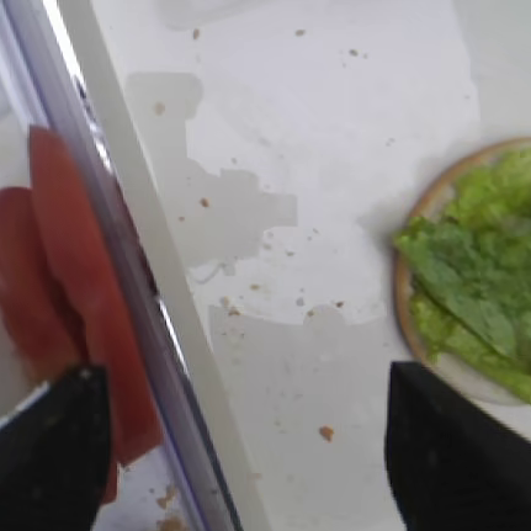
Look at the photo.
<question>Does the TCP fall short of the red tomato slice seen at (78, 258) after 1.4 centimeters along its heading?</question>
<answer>yep</answer>
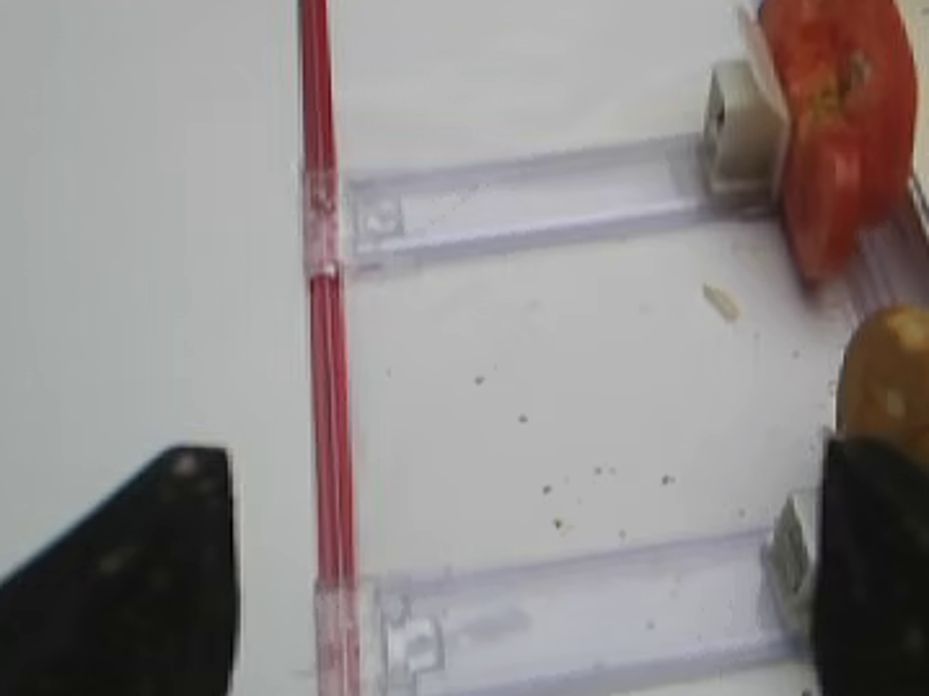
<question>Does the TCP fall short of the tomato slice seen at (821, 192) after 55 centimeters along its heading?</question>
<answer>nope</answer>
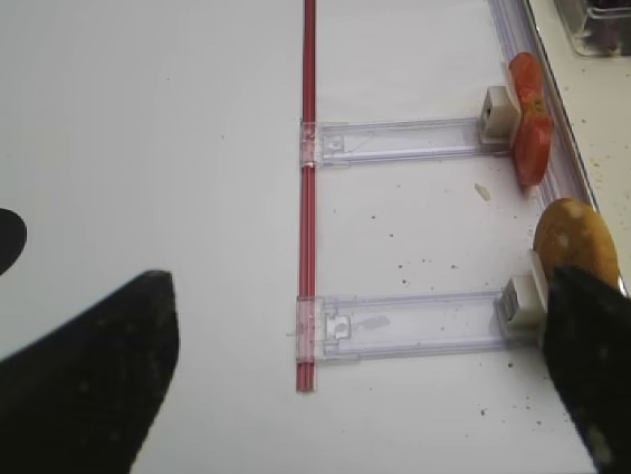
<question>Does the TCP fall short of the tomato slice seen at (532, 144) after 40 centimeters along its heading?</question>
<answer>nope</answer>
